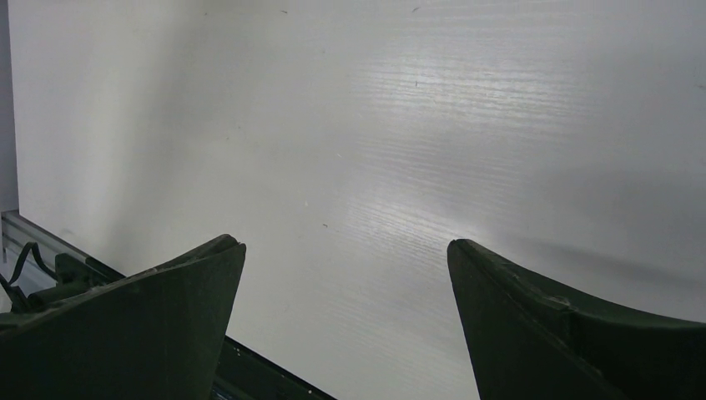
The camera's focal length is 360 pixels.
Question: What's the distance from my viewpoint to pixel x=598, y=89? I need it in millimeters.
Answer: Pixel x=598, y=89 sits about 189 millimeters away.

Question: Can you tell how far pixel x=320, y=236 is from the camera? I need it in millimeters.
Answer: About 287 millimeters.

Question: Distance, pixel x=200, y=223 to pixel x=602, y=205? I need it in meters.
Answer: It comes to 0.331 meters.

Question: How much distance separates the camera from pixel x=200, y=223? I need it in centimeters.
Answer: Around 35.7 centimeters.

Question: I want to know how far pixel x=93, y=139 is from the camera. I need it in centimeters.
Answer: 43.6 centimeters from the camera.

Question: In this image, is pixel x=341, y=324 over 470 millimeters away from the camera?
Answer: No.

